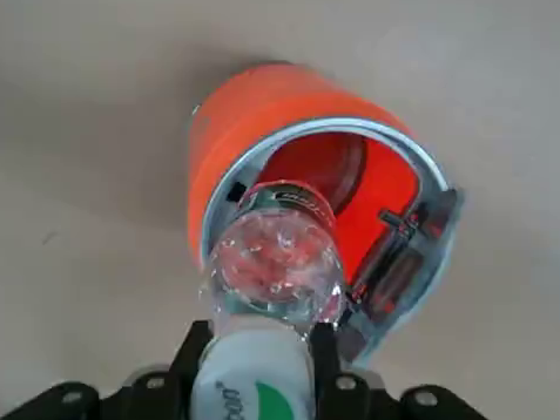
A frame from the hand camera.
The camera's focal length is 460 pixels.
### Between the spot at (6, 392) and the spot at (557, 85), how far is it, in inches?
Approximately 28.2 inches

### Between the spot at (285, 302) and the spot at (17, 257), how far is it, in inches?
Approximately 16.2 inches

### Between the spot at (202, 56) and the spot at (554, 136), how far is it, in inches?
Approximately 16.0 inches

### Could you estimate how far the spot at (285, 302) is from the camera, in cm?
Approximately 16.4 centimeters

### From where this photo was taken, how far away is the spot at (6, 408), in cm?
Approximately 54.5 centimeters

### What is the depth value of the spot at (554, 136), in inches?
Approximately 20.3 inches

